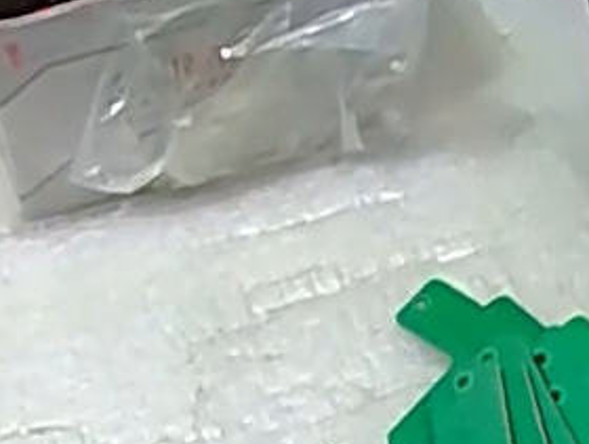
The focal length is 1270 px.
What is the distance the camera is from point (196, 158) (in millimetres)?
385

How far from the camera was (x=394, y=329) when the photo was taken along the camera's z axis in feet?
1.169

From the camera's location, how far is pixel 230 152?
0.388m

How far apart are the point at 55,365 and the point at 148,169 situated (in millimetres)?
68

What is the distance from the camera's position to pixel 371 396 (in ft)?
1.128

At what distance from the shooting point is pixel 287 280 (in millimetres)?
371

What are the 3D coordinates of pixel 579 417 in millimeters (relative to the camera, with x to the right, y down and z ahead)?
(66, 45, 303)

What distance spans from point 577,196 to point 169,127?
0.411ft

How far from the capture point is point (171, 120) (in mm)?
372

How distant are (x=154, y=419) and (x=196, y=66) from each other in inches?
4.06

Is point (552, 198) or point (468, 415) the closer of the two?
point (468, 415)

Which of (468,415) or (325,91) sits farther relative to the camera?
(325,91)

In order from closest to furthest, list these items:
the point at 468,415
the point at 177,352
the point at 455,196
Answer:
the point at 468,415 → the point at 177,352 → the point at 455,196

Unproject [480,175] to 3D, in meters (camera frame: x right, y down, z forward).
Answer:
(0.057, -0.014, 0.398)

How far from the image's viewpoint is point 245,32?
361 mm

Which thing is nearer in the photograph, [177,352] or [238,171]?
[177,352]

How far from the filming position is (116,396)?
0.344 m

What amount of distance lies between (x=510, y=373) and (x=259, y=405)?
0.070m

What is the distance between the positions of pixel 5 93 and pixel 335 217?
0.107 m

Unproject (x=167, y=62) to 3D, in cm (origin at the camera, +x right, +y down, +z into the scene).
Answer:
(-3.7, -4.6, 36.4)

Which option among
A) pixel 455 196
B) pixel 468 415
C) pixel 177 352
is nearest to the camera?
pixel 468 415

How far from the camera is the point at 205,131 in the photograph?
1.240 feet

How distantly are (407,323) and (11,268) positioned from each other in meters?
0.119
